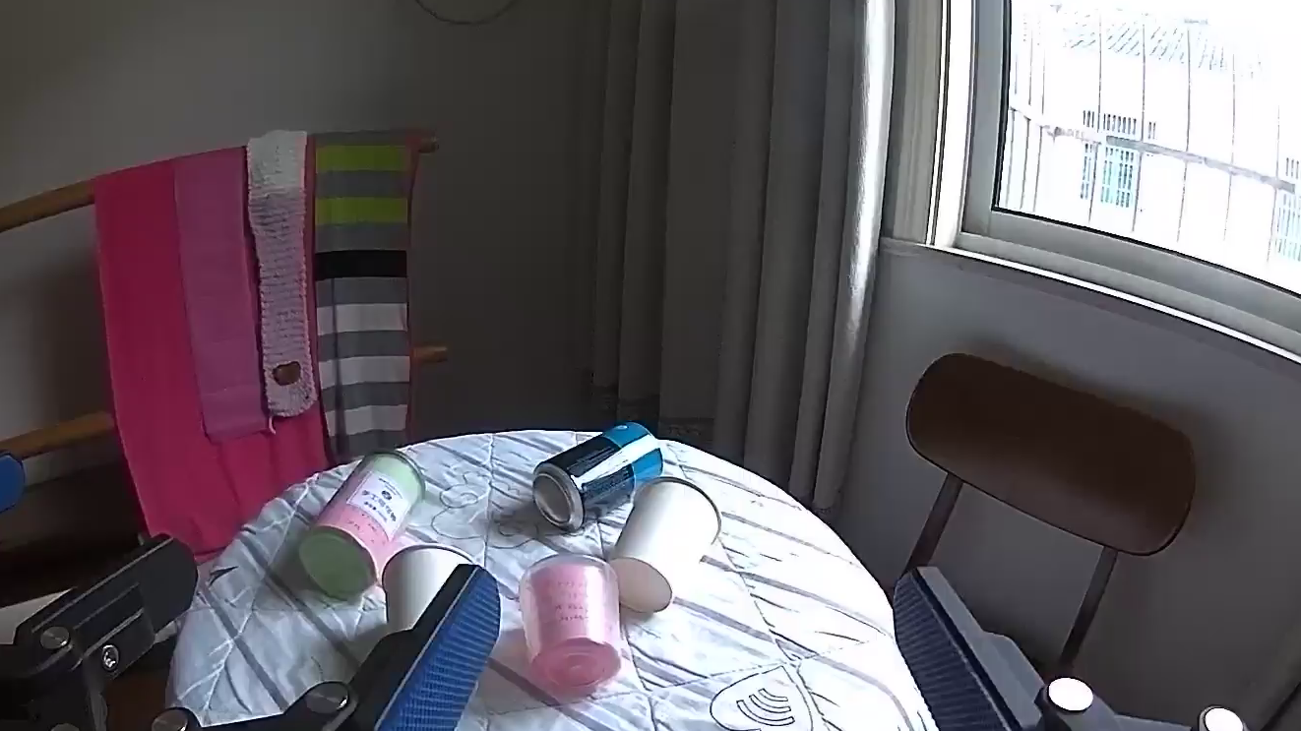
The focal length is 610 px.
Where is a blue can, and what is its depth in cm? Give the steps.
Pixel: (597, 473)
Edge pixels: (537, 507), (660, 443)
Apparent span = √((660 − 537)² + (507 − 443)²) = 139 px
Physical span ≈ 12.4 cm
Depth = focal length × physical span ÷ apparent span = 610 × 12.4 ÷ 139 = 54.4 cm
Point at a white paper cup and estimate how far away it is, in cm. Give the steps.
Pixel: (674, 517)
Edge pixels: (626, 523), (694, 567)
Apparent span = √((694 − 626)² + (567 − 523)²) = 81 px
Physical span ≈ 5.7 cm
Depth = focal length × physical span ÷ apparent span = 610 × 5.7 ÷ 81 = 42.9 cm
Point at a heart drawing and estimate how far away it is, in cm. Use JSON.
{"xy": [762, 704], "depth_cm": 33.4}
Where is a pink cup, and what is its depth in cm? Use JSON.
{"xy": [565, 593], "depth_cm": 34.2}
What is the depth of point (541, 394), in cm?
168.1
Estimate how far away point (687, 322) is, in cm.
126.1
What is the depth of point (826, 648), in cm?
38.3
